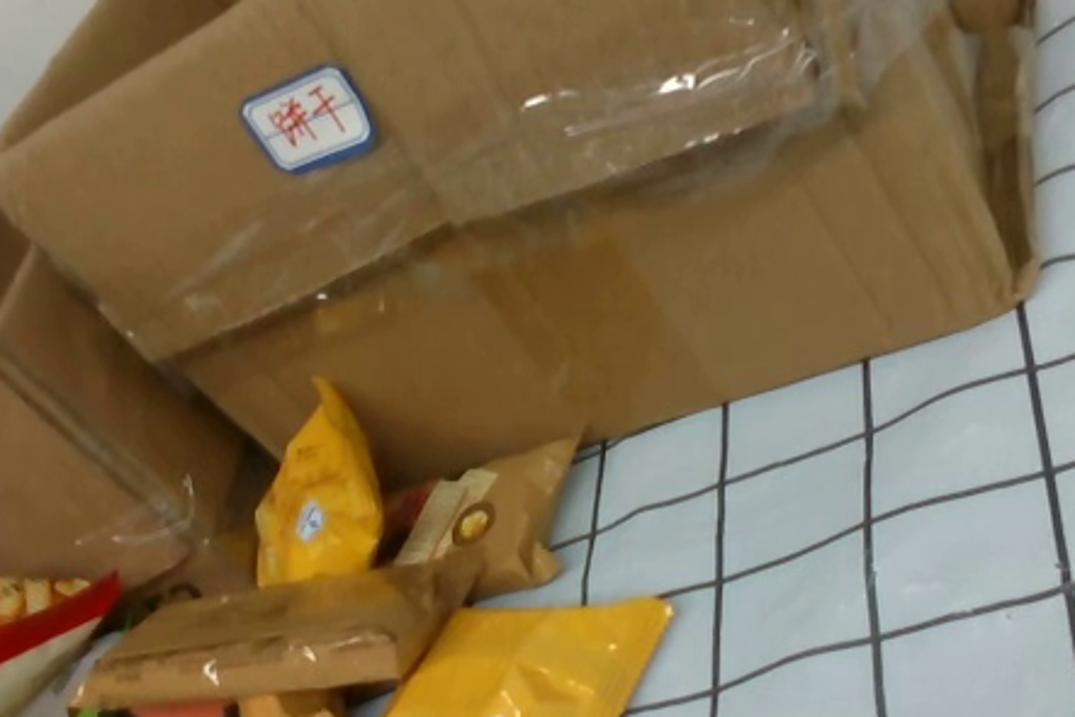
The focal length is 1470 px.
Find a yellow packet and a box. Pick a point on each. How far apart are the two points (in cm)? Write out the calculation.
Yellow packet: pixel (521, 691), depth ≈ 41.4 cm
Box: pixel (655, 178), depth ≈ 40.5 cm
Gap in the image plane ≈ 14.7 cm
Depth gap = 41.4 − 40.5 = 0.9 cm
Distance = √(gap in the image plane² + depth gap²) = √(14.7² + 0.9²) = 14.7 cm
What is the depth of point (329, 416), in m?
0.49
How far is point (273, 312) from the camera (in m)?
0.47
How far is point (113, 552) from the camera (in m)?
0.51
